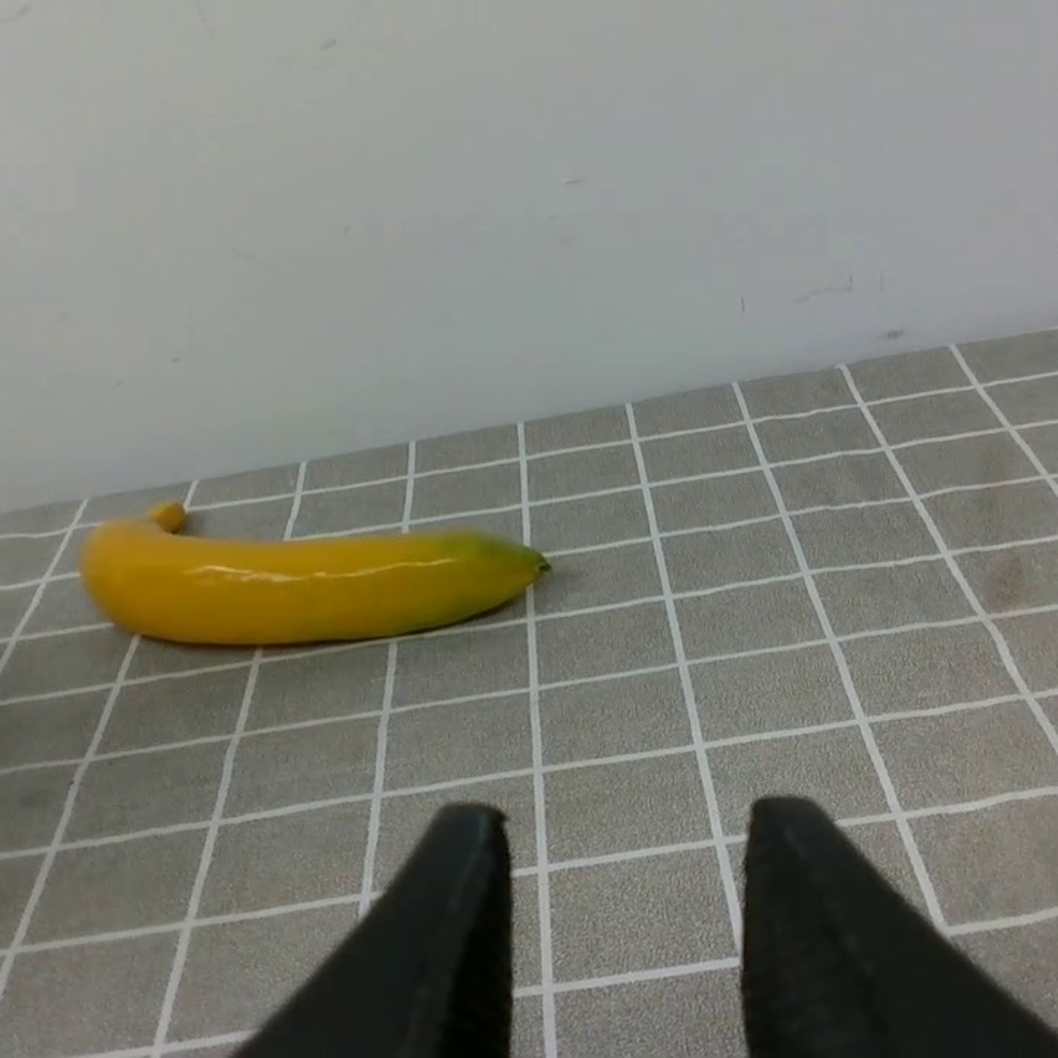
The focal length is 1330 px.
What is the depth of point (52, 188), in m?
0.52
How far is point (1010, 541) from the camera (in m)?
0.45
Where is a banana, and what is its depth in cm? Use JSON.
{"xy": [299, 584], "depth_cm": 45.2}
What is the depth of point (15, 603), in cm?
52.1
